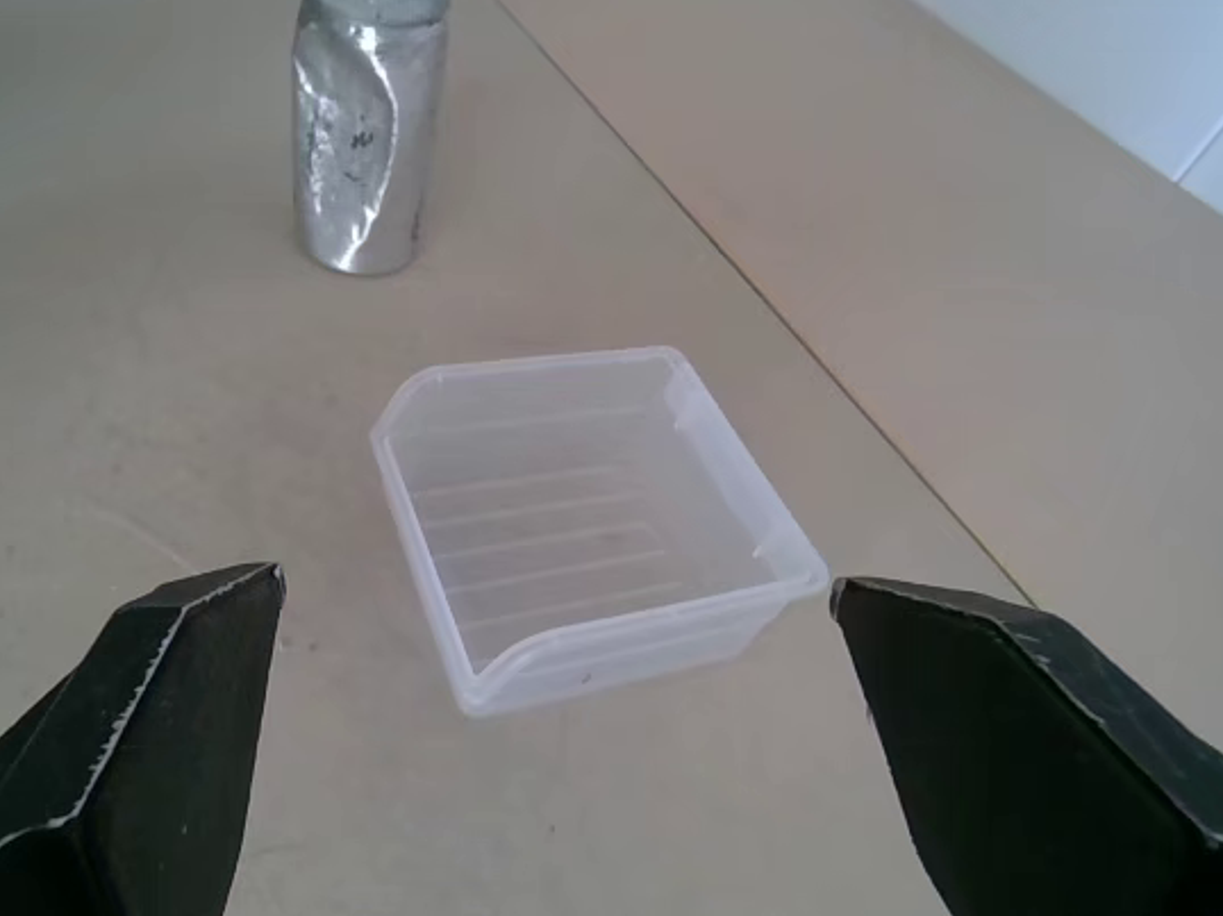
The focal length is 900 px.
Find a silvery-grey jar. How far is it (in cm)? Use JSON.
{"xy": [371, 19], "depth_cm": 29.6}
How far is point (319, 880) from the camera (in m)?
0.22
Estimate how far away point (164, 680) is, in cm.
7.0
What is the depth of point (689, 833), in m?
0.24
